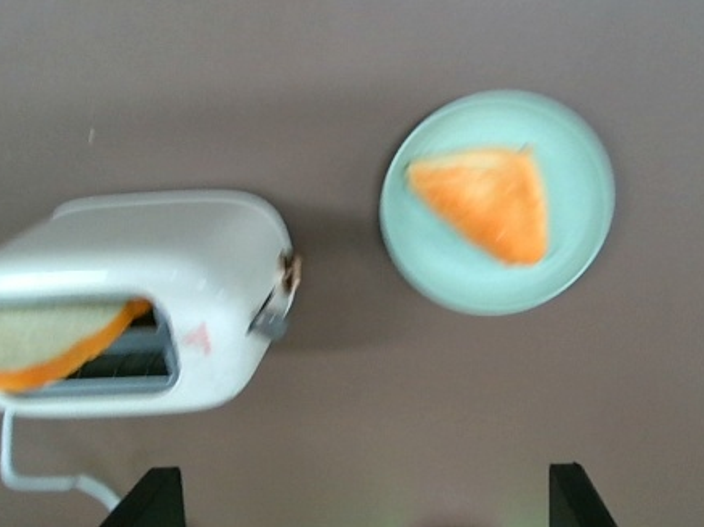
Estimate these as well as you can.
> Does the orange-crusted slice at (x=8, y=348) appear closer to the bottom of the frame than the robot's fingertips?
No.
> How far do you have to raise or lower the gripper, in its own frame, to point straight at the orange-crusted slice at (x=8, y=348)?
1.7 in down.
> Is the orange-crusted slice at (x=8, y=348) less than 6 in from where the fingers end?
No.
